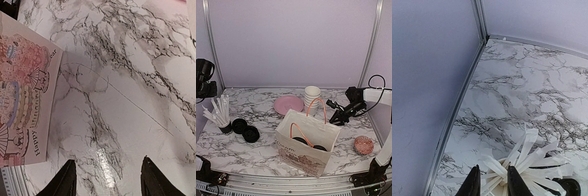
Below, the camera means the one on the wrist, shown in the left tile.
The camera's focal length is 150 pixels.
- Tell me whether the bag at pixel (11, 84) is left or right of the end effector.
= left
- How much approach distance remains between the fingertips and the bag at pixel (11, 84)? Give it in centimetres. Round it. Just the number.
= 10
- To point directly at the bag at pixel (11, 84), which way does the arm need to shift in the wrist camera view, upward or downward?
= up
